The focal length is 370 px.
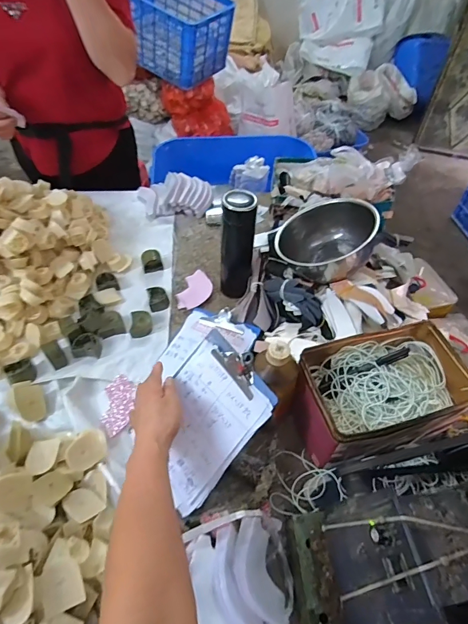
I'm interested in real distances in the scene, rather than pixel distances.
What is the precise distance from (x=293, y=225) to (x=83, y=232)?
1.420ft

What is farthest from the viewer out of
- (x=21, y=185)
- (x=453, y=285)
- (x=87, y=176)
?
(x=453, y=285)

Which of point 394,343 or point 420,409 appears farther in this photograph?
point 394,343

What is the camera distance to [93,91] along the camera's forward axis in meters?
0.815

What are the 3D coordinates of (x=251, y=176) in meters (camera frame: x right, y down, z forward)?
(0.064, -0.499, 1.345)

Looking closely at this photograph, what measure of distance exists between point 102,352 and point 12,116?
1.751 ft

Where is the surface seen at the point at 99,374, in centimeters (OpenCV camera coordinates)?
(-23.6, 10.9, 64.4)

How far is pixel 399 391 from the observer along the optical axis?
52.4 centimetres

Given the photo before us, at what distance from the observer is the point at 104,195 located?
3.307ft

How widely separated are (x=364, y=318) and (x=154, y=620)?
519 mm

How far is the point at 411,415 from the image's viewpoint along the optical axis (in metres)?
0.509

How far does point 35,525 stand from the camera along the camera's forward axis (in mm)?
454

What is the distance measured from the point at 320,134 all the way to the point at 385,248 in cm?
175.1

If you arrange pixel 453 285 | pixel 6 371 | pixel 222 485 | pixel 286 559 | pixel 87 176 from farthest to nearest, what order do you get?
pixel 453 285 → pixel 87 176 → pixel 6 371 → pixel 222 485 → pixel 286 559

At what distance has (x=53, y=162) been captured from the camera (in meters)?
0.954

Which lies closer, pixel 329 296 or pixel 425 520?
pixel 425 520

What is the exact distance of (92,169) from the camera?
0.999 metres

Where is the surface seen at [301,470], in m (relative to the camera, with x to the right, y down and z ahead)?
(0.104, 0.243, 0.564)

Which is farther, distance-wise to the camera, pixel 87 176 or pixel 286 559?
pixel 87 176

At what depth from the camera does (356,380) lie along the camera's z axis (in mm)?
541

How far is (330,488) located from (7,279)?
0.652 m

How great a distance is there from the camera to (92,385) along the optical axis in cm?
63.1

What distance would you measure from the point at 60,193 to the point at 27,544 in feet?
2.014
